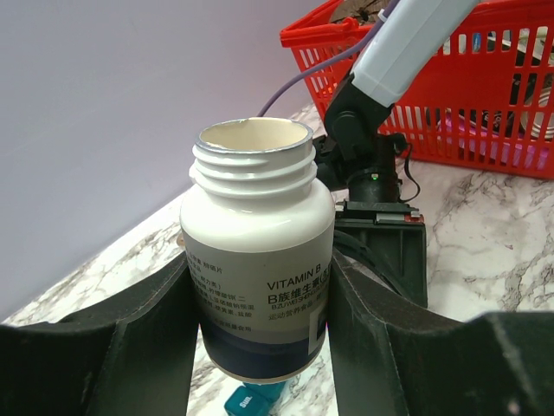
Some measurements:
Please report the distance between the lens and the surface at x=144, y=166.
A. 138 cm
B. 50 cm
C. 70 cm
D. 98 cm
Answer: C
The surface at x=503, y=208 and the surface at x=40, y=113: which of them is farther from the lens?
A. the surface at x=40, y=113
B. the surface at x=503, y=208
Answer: A
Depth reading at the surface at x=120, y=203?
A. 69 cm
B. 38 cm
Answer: A
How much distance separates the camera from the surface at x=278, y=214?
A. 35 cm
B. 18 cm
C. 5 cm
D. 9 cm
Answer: D
